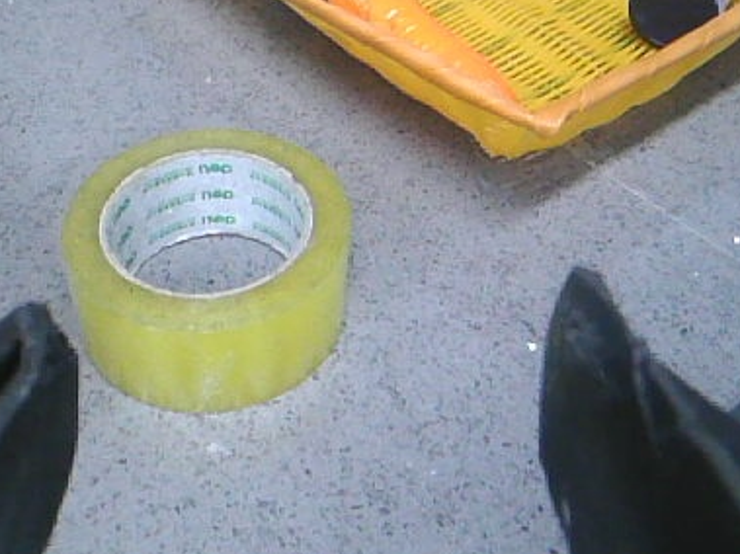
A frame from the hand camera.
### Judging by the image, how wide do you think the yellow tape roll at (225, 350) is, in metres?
0.101 metres

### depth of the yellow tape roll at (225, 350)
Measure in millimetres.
338 millimetres

